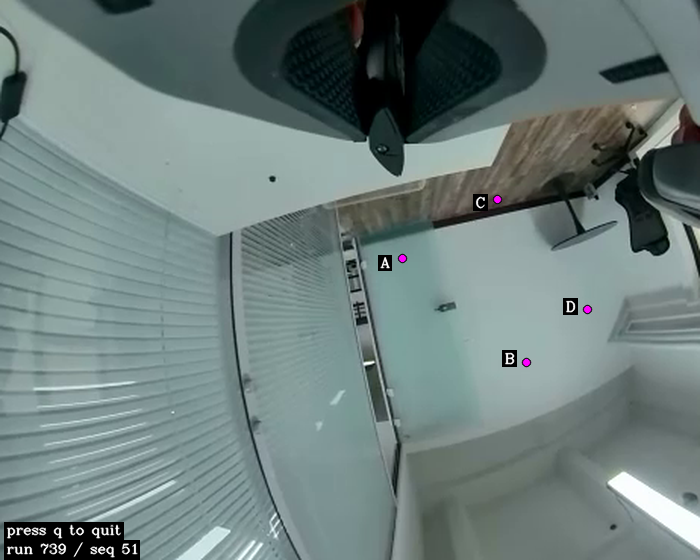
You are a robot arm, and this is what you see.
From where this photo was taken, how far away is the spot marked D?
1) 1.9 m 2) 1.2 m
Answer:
1
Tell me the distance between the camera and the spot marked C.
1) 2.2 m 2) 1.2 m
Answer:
1
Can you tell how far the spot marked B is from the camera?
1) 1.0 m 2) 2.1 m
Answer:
2
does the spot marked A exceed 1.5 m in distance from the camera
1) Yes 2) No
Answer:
1
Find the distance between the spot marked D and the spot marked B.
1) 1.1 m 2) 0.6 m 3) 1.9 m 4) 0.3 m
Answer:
1
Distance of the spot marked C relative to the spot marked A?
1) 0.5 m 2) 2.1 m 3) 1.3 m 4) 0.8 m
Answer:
3
